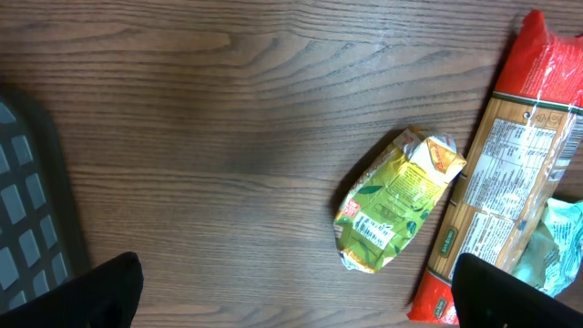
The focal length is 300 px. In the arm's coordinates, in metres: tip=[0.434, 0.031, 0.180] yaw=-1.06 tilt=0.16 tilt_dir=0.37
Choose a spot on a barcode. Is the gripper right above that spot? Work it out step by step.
Barcode: at (375, 231)
Where the gripper would land: (288, 140)
Offset right in the picture ≈ 0.079 m
Offset up in the picture ≈ -0.075 m
Picture right, in the arm's axes = (cos(yaw), sin(yaw)) = (cos(-1.06), sin(-1.06)) = (0.489, -0.872)
Picture up, in the arm's axes = (-sin(yaw), cos(yaw)) = (0.872, 0.489)
Move = offset right · picture right + offset up · picture up = 0.079 · (0.489, -0.872) + (-0.075) · (0.872, 0.489) = (-0.027, -0.106) m
Target = tip + move = (0.434, 0.031) + (-0.027, -0.106) = (0.407, -0.075) m
Length of the move = √((-0.027)² + (-0.106)²) = 0.109 m
Lined up (within 0.02 m)? 0.109 ≥ 0.02, so no
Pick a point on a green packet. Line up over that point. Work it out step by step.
Green packet: at (395, 192)
Where the gripper would land: (288, 140)
Offset right in the picture ≈ 0.089 m
Offset up in the picture ≈ -0.033 m
Picture right, in the arm's axes = (cos(yaw), sin(yaw)) = (cos(-1.06), sin(-1.06)) = (0.489, -0.872)
Picture up, in the arm's axes = (-sin(yaw), cos(yaw)) = (0.872, 0.489)
Move = offset right · picture right + offset up · picture up = 0.089 · (0.489, -0.872) + (-0.033) · (0.872, 0.489) = (0.015, -0.094) m
Target = tip + move = (0.434, 0.031) + (0.015, -0.094) = (0.449, -0.063) m
Length of the move = √(0.015² + (-0.094)²) = 0.095 m
Lined up already (within 0.02 m)? 0.095 ≥ 0.02, so no
